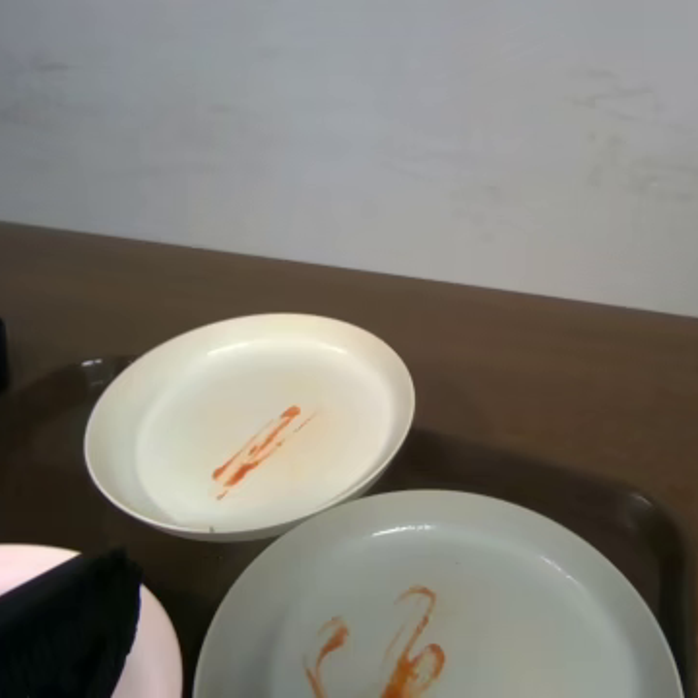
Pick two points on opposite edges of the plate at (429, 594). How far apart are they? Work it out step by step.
True size ≈ 18.1 cm
Edges: (227, 594), (636, 594)
Size in the image = 636 − 227 = 409 px
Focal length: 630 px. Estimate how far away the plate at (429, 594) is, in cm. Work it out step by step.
Distance = focal length × true size / size in the image = 630 × 18.1 / 409 = 27.9 cm
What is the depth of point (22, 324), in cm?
51.1
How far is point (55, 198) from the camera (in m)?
0.687
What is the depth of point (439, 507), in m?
0.326
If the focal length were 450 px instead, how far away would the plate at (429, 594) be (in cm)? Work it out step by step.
Distance = focal length × true size / size in the image = 450 × 18.1 / 409 = 19.9 cm
